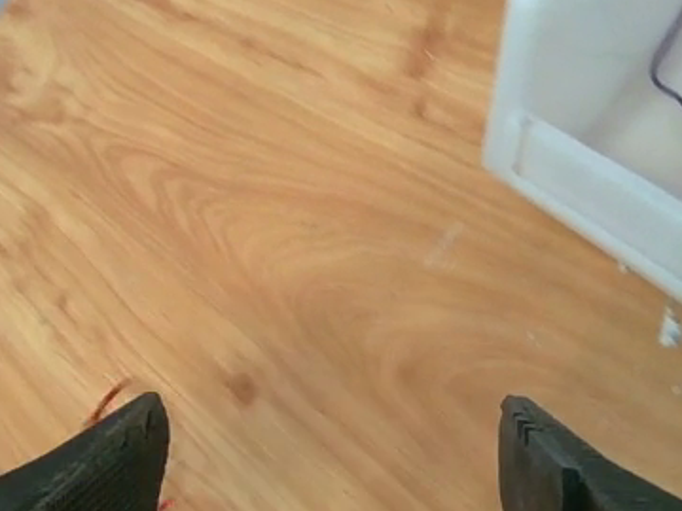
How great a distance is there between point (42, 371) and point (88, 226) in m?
0.08

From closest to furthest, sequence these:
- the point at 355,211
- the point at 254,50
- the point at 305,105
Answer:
the point at 355,211 → the point at 305,105 → the point at 254,50

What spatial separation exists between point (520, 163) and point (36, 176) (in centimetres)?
30.3

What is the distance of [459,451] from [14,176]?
32.3 cm

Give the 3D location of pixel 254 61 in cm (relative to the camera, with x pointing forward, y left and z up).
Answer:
(41.7, 4.3, 9.6)

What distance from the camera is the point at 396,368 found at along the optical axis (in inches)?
12.39

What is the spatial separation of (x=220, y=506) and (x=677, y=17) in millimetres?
260

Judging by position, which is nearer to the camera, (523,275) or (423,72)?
(523,275)

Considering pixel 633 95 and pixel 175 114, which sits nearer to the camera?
pixel 633 95

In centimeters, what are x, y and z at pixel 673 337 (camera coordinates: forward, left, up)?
(26.8, -11.2, -2.8)

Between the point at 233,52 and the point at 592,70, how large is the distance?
0.667 feet

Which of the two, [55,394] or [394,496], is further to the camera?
[55,394]

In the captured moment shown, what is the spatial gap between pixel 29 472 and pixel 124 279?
31.0 cm

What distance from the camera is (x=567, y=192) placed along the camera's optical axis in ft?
0.87

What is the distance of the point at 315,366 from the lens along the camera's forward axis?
333mm

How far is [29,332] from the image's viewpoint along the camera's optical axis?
0.43 m

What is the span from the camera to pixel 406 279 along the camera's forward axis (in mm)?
327

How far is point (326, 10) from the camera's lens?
0.41 meters

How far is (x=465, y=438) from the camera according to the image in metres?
0.29

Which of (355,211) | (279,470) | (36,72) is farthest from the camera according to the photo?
(36,72)

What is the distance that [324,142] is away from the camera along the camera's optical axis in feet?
1.23

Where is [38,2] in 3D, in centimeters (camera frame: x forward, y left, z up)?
(53.6, 19.2, 16.0)

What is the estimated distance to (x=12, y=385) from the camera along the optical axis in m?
0.42
